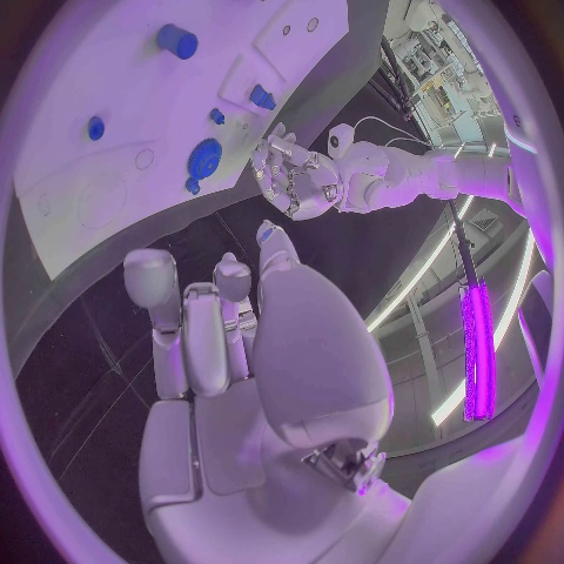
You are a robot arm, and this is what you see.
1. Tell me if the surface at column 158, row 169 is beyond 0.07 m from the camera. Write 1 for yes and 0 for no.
1
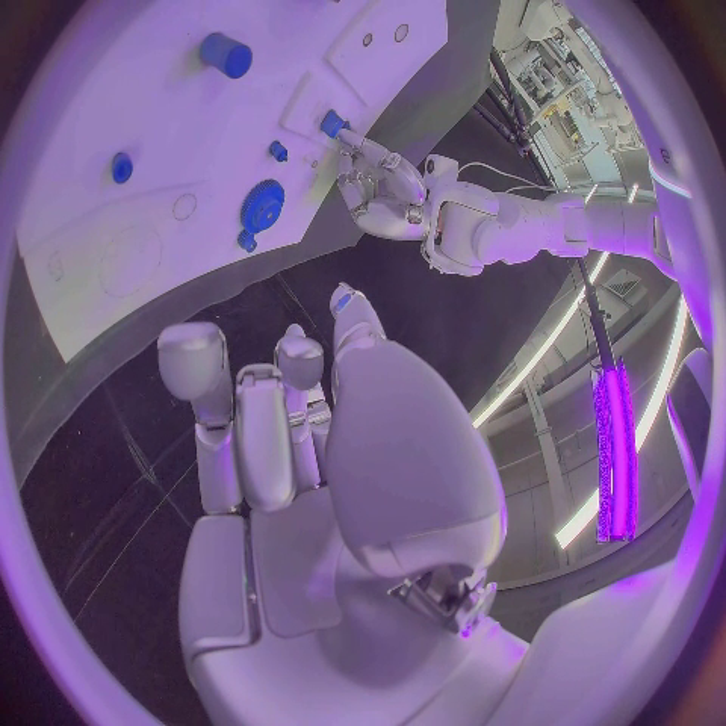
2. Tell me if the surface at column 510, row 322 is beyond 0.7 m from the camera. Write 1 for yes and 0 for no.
1
